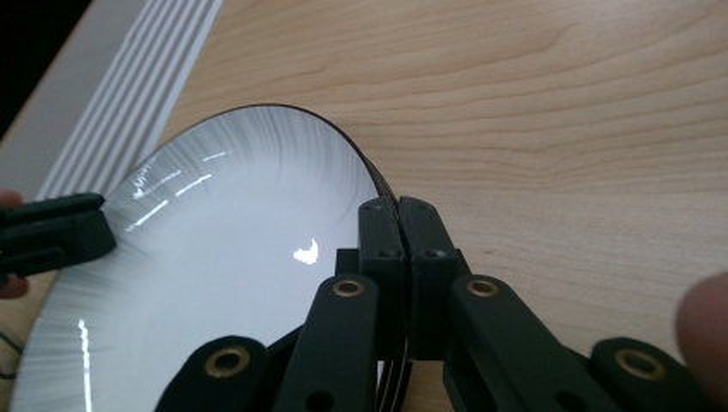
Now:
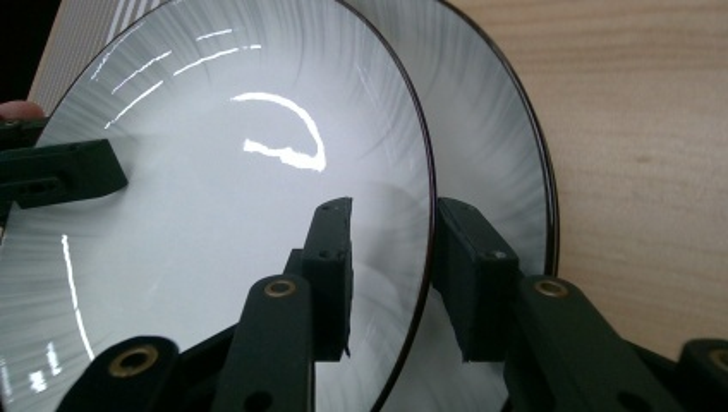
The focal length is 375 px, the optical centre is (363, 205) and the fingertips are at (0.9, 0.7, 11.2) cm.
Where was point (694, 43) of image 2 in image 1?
[515, 172]
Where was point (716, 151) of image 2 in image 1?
[531, 247]
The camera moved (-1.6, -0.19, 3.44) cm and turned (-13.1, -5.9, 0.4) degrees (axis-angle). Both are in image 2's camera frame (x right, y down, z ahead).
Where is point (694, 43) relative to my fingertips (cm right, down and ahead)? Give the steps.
Same point in image 1: (515, 172)
Lens distortion: small
Corrected for the turn = (515, 172) rotated by (13.1, 5.9, -0.4) degrees = (571, 77)
Shift in x = 571 - 694 = -123 px
Pixels from centre = 571 - 363 = 208 px
Depth = (focal length · move right - pixels from centre · move ahead) / shift = (375 · (-1.6) - 208 · 3.44) / (-123) = (-600 - 715.52) / (-123) = -1315.52 / (-123) = 10.7 cm
Right of the camera = (x - centre x) · depth / focal length = (694 - 363) · 10.7 / 375 = 9.4 cm
Down from the camera = (y - centre y) · depth / focal length = (43 - 205) · 10.7 / 375 = -4.6 cm
Offset = (right, down, depth) - fingertips = (9.4, -4.6, 10.7) - (0.9, 0.7, 11.2) = (8.5, -5.3, -0.5) cm
Between the fingers? no
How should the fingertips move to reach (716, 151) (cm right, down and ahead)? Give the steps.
Same point in image 1: (531, 247)
Lens distortion: small
Corrected for the turn = (531, 247) rotated by (13.1, 5.9, -0.4) degrees = (580, 159)
Shift in x = 580 - 716 = -136 px
Pixels from centre = 580 - 363 = 217 px
Depth = (focal length · move right - pixels from centre · move ahead) / shift = (375 · (-1.6) - 217 · 3.44) / (-136) = (-600 - 746.48) / (-136) = -1346.48 / (-136) = 9.9 cm
Right of the camera ≈ 9.5 cm
Down from the camera ≈ -1.4 cm
Offset = (right, down, depth) - fingertips = (9.5, -1.4, 9.9) - (0.9, 0.7, 11.2) = (8.6, -2.1, -1.3) cm
Between the fingers? no
